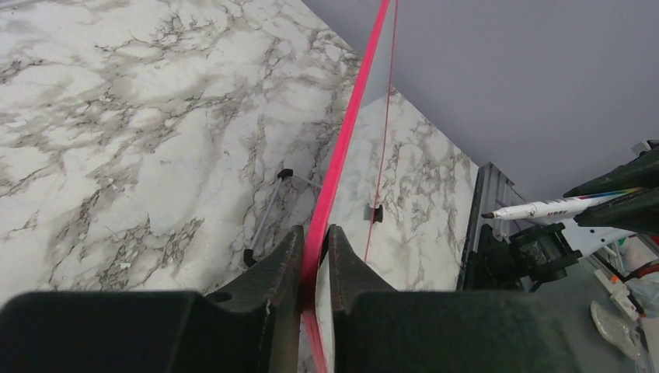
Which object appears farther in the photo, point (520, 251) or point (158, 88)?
point (520, 251)

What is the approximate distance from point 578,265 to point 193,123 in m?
0.933

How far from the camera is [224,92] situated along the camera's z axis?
1.635 feet

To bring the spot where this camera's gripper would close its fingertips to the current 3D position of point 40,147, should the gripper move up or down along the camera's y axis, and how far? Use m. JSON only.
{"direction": "up", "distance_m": 0.062}

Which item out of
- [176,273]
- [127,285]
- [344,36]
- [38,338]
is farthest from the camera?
[344,36]

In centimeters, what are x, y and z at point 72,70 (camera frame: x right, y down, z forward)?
(-30.4, -14.1, 38.9)

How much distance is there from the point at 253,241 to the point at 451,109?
0.603m

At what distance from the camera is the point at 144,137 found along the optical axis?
397mm

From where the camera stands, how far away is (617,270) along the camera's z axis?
936 mm

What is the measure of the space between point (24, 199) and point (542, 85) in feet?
2.779

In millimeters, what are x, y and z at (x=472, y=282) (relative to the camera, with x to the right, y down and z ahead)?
(246, 162, 590)

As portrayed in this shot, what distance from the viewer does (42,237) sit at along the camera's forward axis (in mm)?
300

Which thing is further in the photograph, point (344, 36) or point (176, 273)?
point (344, 36)

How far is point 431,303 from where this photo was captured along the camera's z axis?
0.034 m

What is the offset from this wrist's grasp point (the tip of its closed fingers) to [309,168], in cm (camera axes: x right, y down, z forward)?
(-2.8, -5.3, 36.6)

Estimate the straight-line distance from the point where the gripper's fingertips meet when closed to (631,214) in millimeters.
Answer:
207

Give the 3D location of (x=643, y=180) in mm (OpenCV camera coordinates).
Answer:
(200, -6, 214)

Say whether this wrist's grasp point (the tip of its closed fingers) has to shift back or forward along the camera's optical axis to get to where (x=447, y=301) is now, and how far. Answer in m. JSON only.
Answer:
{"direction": "back", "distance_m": 0.116}

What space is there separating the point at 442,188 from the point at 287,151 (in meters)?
0.346

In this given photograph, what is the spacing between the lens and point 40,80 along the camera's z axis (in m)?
0.364

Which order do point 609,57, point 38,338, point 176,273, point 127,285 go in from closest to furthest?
1. point 38,338
2. point 127,285
3. point 176,273
4. point 609,57

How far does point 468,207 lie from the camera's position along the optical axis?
0.708 m

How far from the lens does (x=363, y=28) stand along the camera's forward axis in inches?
30.03

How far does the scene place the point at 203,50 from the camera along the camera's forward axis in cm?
51.4

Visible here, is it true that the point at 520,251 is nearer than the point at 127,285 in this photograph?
No

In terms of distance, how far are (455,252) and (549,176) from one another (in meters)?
0.388

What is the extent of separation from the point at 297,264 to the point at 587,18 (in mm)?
761
